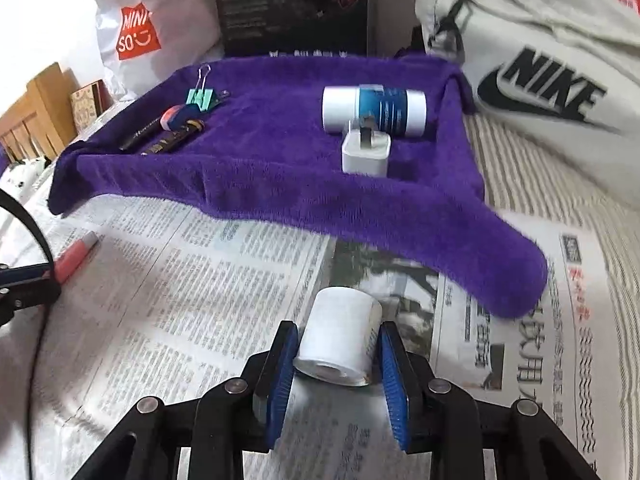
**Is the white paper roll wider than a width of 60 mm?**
Nope.

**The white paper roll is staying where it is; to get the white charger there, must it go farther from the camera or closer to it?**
closer

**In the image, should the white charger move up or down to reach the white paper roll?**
down

